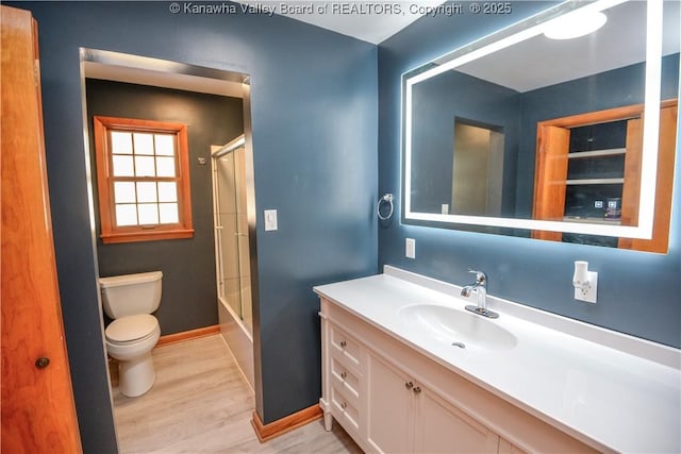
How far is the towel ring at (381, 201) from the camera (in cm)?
202.0
